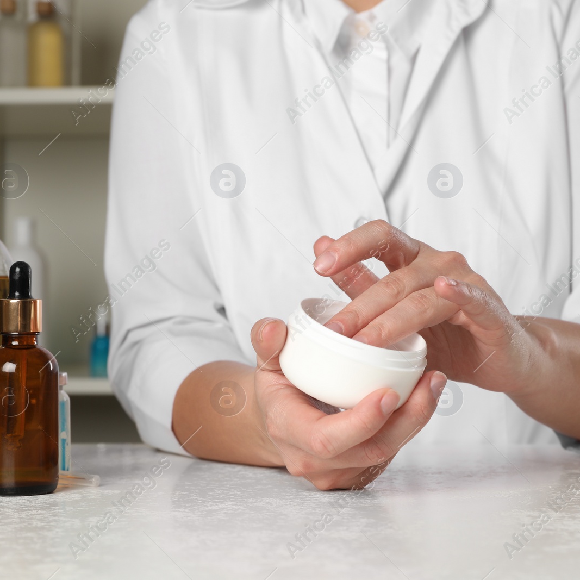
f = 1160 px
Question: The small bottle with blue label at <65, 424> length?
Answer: about 2.2 in

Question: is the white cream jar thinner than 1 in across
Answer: no

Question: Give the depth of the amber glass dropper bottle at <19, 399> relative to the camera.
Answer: about 24.0 in

